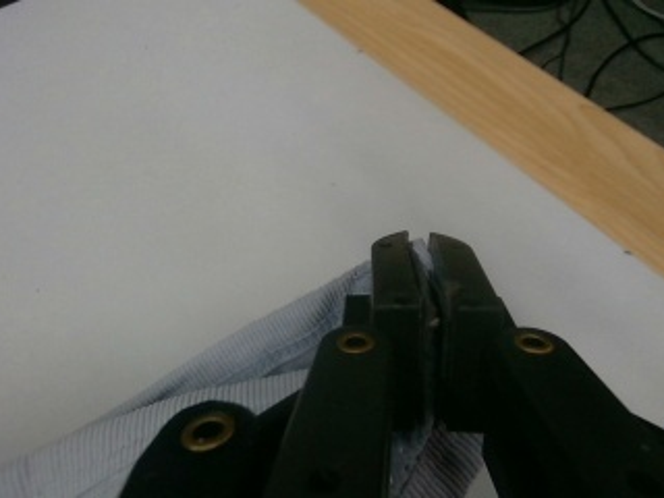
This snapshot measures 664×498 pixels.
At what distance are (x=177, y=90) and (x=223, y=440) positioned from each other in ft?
0.90

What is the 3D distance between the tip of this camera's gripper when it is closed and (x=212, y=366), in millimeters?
114

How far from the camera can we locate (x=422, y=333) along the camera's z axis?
0.08 metres

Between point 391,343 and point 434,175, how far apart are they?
185mm

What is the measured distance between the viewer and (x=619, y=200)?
0.25 meters

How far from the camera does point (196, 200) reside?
24.5 centimetres

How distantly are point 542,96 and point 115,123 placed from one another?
0.27m

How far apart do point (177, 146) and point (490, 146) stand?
17.9 centimetres

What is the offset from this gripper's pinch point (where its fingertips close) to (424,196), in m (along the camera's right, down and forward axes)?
(0.030, -0.035, 0.126)

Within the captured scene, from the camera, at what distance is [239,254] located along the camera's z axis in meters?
0.23

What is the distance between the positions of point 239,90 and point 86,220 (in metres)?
0.12

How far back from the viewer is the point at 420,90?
0.30 m

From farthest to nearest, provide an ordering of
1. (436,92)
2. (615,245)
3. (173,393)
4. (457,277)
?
(436,92) → (615,245) → (173,393) → (457,277)

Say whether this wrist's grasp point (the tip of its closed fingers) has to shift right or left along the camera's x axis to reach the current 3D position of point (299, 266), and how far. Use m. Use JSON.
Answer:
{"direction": "left", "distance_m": 0.034}

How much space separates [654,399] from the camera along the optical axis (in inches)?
7.00

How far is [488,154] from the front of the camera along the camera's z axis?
247mm

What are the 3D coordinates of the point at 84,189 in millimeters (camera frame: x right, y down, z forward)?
(-132, -32, 253)

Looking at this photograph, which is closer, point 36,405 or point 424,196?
point 36,405

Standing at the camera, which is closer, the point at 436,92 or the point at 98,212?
the point at 98,212

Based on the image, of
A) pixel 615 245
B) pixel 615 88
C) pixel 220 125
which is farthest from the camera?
pixel 615 88

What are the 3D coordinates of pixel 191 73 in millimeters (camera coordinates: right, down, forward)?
(-88, -112, 296)

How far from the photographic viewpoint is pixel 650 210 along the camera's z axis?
9.60 inches

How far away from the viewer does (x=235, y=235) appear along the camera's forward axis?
23.3 cm

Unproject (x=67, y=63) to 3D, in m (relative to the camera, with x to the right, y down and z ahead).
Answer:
(-0.170, -0.121, 0.307)

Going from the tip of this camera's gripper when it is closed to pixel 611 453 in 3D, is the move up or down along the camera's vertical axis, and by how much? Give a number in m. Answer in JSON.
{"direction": "down", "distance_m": 0.017}

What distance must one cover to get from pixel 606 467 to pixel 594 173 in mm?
257

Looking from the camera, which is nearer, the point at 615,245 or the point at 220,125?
the point at 615,245
